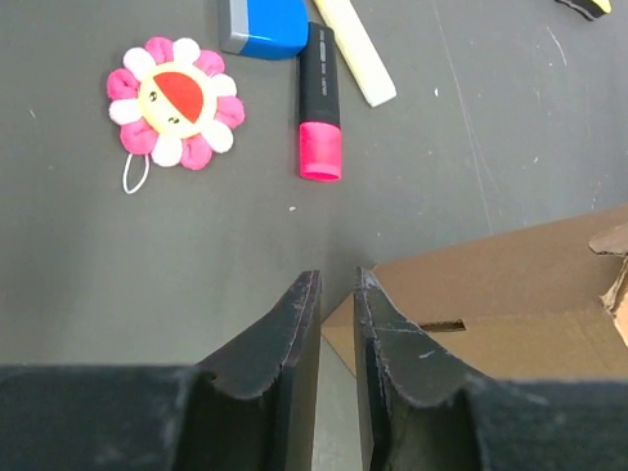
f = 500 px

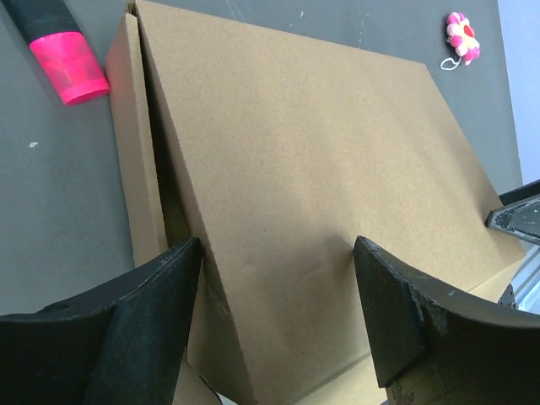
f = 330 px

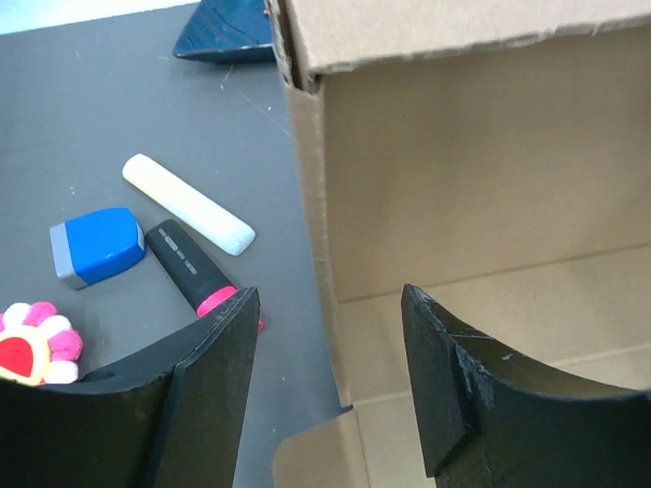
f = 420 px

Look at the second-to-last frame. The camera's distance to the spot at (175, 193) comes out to 0.142 m.
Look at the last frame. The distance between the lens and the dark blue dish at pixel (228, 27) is 0.401 m.
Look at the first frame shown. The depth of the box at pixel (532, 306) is 0.169 m.
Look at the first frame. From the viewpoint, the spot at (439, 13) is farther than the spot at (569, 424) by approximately 0.366 m.
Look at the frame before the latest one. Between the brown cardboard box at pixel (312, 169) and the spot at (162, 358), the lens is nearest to the spot at (162, 358).
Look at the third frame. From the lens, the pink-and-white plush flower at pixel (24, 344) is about 0.232 m away.
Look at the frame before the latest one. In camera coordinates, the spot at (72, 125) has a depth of 0.185 m.
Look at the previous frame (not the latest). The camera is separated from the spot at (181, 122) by 0.140 m.
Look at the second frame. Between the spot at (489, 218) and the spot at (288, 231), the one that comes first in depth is the spot at (288, 231).
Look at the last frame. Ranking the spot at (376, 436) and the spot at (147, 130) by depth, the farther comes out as the spot at (147, 130).
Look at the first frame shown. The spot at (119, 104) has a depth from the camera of 0.258 m.
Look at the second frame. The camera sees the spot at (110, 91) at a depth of 0.186 m.
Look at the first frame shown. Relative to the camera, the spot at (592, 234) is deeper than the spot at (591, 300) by 0.031 m.
